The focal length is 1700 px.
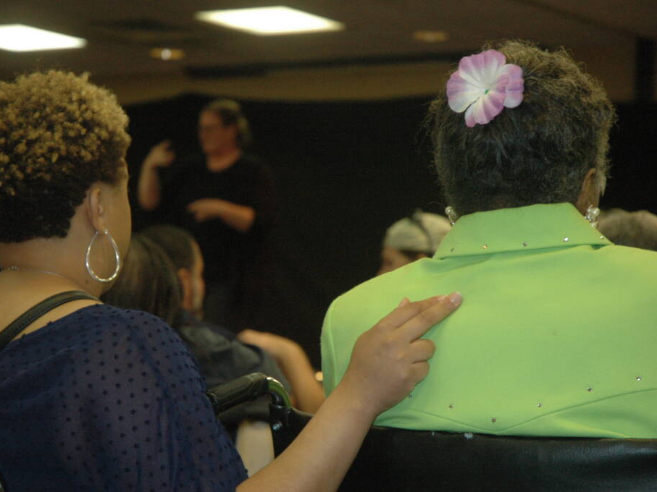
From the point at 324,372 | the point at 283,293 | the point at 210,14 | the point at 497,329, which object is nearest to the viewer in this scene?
the point at 497,329

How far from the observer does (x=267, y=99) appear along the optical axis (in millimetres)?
11959

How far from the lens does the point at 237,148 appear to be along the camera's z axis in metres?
9.33

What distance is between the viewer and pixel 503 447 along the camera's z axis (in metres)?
1.82

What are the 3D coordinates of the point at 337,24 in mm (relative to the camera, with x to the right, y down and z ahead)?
(47, -1200, 9164)

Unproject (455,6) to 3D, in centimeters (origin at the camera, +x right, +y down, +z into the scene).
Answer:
(62, -116, 824)

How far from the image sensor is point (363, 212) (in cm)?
1123

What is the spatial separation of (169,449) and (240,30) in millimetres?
7545

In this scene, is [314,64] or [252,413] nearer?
[252,413]

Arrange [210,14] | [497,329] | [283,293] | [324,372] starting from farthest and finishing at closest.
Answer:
[283,293]
[210,14]
[324,372]
[497,329]

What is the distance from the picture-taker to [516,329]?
195 cm

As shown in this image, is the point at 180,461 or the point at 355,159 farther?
the point at 355,159

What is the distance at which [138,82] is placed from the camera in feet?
43.6

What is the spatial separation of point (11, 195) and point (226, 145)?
698 cm

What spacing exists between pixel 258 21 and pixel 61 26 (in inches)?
43.5

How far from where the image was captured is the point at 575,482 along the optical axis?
1.75 m

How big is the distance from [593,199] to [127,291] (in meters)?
2.22

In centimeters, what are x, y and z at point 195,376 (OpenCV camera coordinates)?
(-17, 17, 222)

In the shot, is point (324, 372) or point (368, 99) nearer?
point (324, 372)

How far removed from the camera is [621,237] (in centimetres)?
455

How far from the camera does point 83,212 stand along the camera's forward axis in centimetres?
243

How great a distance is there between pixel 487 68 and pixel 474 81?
0.08ft

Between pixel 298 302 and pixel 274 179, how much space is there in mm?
1047
